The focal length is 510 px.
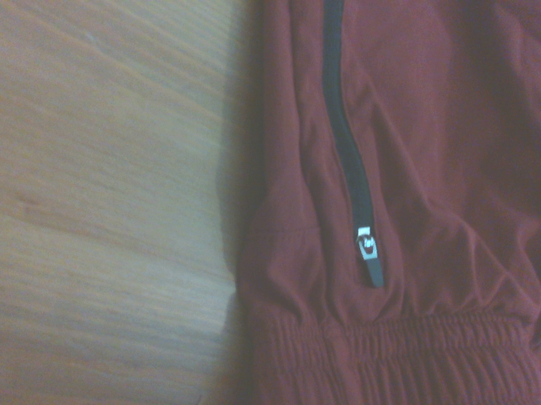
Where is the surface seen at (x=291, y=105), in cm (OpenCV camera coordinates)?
(0.8, -3.5, 17.1)

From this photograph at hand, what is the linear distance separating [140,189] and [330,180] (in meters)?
0.063

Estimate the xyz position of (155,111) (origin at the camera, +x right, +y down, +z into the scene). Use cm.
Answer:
(-3.4, -2.9, 15.6)

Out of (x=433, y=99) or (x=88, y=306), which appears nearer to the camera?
(x=88, y=306)

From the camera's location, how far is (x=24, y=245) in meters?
0.132

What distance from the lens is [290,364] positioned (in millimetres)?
163

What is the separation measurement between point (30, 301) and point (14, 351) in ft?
0.041

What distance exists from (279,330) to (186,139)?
0.068 meters

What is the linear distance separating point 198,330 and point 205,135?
2.42 inches

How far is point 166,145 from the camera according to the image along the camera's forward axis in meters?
0.156

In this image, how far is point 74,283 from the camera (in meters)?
0.138

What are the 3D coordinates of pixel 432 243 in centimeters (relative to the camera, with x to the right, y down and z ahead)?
(6.3, 1.3, 19.7)

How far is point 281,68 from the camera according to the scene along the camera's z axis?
0.172 metres

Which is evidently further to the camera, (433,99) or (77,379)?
(433,99)

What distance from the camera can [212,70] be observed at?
16.8 centimetres

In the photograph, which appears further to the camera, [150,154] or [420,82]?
[420,82]

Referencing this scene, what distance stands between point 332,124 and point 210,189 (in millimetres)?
50

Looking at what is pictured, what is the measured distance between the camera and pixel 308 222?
6.60 inches

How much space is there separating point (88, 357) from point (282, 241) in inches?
2.58

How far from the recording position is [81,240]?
14.0 cm

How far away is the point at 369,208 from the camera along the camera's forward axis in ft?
0.590
